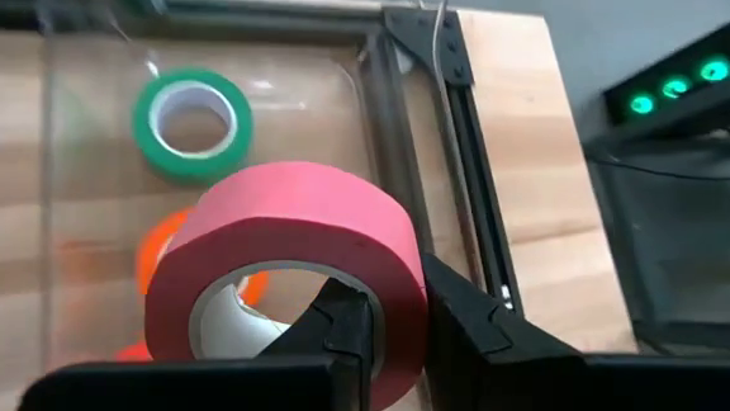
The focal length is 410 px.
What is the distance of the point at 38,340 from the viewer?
0.634 ft

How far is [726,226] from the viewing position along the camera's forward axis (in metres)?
1.36

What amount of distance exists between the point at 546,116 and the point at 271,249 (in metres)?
0.32

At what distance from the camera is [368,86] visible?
0.922 feet

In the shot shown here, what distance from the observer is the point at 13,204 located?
0.20 m

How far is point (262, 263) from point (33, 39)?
9.45 inches

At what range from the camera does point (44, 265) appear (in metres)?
0.20

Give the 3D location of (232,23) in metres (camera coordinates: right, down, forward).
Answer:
(-0.082, -0.112, 0.248)

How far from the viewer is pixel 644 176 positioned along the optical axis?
50.40 inches

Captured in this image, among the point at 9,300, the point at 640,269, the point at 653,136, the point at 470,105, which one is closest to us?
the point at 9,300

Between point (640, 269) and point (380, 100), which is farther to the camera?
point (640, 269)

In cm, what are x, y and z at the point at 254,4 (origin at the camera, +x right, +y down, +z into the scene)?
(-6.9, -12.6, 25.2)

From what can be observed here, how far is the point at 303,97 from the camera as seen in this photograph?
26.8cm

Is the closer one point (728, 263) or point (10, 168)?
point (10, 168)

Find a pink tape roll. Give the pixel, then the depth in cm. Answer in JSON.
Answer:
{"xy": [288, 255], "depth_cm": 7.8}

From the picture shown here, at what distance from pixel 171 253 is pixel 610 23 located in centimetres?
202.1

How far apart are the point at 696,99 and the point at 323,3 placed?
1.26m

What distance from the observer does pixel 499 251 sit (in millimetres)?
282
